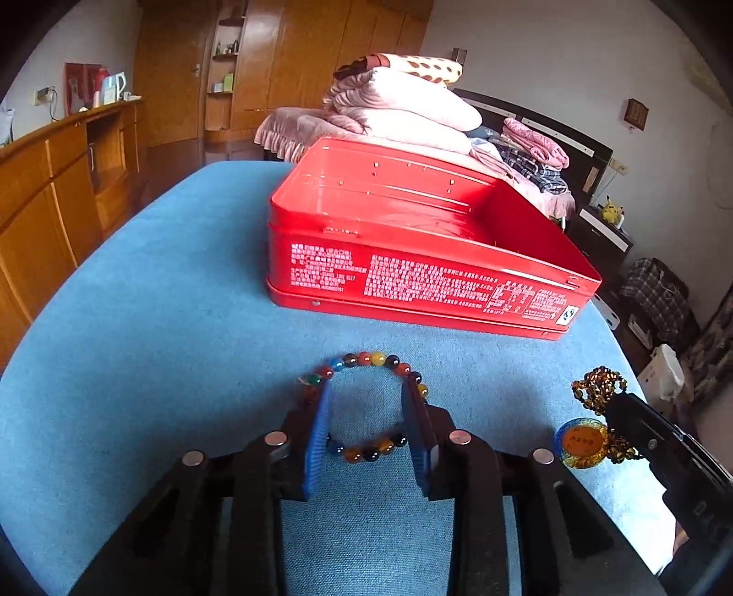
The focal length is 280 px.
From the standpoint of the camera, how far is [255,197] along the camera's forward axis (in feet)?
0.932

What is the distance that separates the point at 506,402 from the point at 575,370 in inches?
3.70

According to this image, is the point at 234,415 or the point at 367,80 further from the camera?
the point at 367,80

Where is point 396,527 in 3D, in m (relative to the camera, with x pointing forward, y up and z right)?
(0.095, -0.092, 0.013)

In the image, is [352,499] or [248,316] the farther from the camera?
[248,316]

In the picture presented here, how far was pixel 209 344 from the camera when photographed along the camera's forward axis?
144 mm

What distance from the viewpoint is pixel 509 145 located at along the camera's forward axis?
56.32 inches

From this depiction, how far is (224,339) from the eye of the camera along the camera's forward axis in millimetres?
148

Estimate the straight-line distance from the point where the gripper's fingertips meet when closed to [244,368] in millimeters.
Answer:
66

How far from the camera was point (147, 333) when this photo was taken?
13.6 cm

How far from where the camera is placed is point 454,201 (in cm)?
34.8

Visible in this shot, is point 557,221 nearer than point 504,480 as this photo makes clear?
No

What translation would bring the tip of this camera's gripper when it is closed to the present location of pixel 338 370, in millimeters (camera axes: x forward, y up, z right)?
(19, 3, -15)

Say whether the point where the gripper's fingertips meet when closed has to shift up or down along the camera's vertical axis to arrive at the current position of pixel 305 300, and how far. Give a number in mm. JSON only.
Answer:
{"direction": "up", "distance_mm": 42}

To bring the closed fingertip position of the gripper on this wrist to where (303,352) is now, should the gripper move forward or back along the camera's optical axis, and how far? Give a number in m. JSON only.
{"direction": "forward", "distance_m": 0.024}

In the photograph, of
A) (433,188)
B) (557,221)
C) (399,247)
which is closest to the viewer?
(399,247)

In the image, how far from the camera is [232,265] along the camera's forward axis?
0.639 ft

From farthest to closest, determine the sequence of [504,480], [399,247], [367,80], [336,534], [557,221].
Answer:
[557,221] > [367,80] > [399,247] > [336,534] > [504,480]

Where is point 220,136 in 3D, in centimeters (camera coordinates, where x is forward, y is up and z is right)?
(242.9, 200.5, -166.1)

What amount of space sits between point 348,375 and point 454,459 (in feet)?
0.282

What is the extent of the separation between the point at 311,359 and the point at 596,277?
0.226 m

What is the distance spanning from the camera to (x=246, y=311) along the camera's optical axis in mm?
167

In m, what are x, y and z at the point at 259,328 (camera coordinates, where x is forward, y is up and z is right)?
(0.160, -0.009, -0.064)

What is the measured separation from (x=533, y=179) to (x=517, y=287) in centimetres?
170.3

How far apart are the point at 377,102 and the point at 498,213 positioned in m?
0.897

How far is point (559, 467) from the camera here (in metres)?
0.056

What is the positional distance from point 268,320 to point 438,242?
0.109 meters
